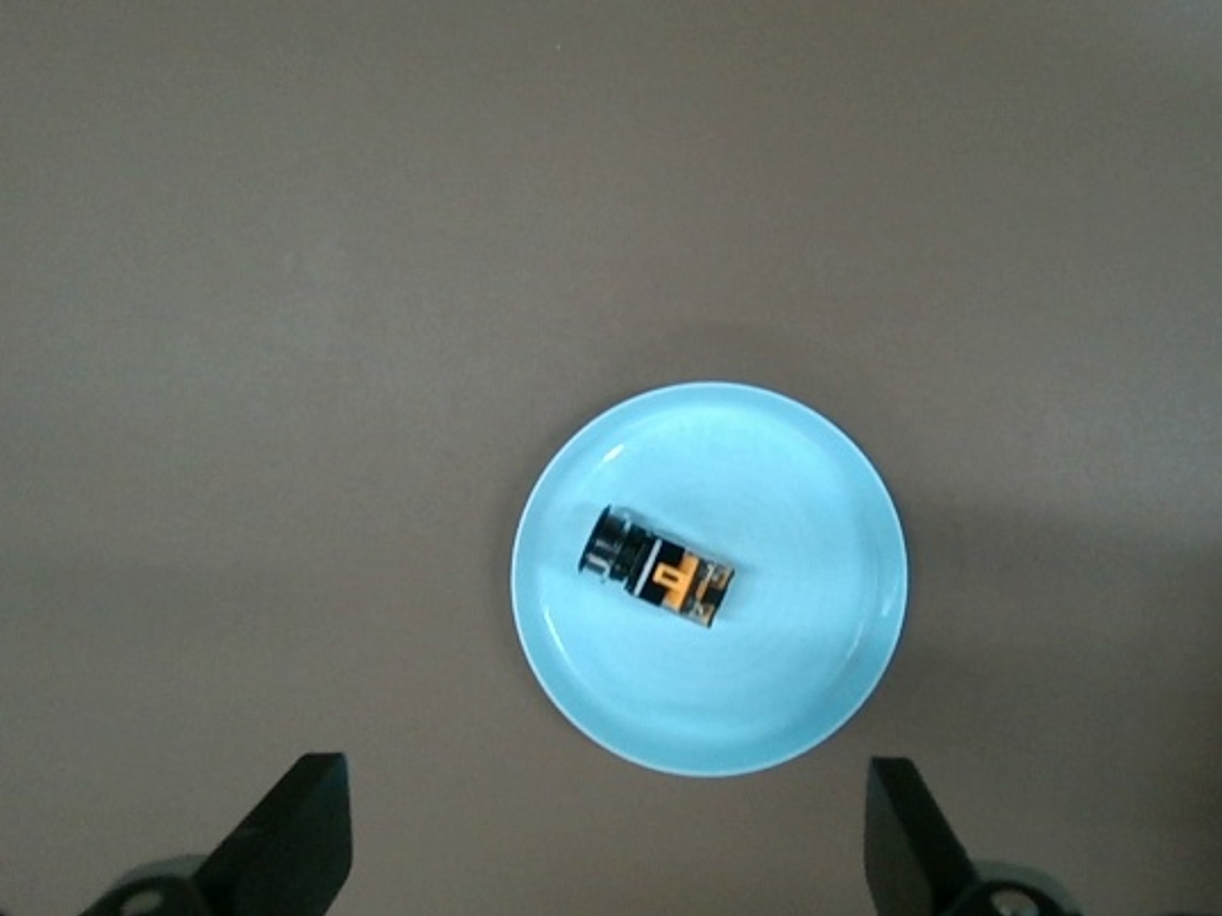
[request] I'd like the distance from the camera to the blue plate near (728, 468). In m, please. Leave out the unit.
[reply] 0.426
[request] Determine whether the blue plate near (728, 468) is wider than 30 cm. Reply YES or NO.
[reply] NO
